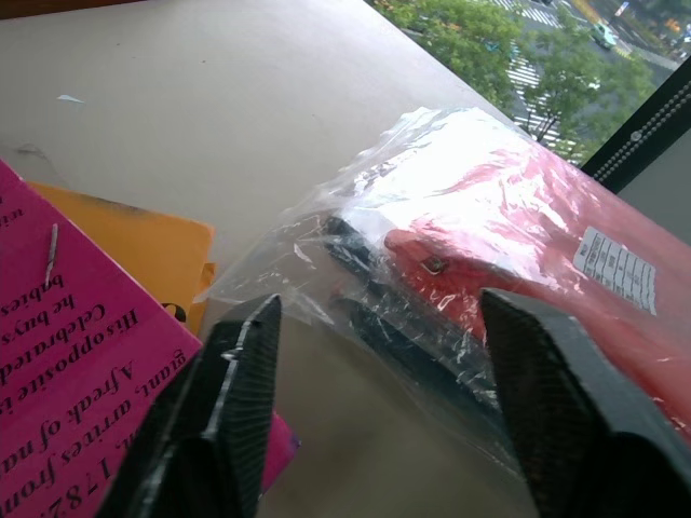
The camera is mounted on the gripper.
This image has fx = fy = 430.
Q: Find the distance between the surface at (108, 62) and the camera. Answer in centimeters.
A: 24.1 cm.
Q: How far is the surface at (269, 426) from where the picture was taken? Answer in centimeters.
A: Depth: 8.3 cm.
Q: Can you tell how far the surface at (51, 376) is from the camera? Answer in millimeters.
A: Close to 103 mm.
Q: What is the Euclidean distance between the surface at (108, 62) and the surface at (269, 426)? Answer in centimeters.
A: They're about 24.6 cm apart.
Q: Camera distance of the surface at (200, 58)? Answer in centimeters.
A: It's 27.0 cm away.
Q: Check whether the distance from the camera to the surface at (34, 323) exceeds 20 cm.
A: no
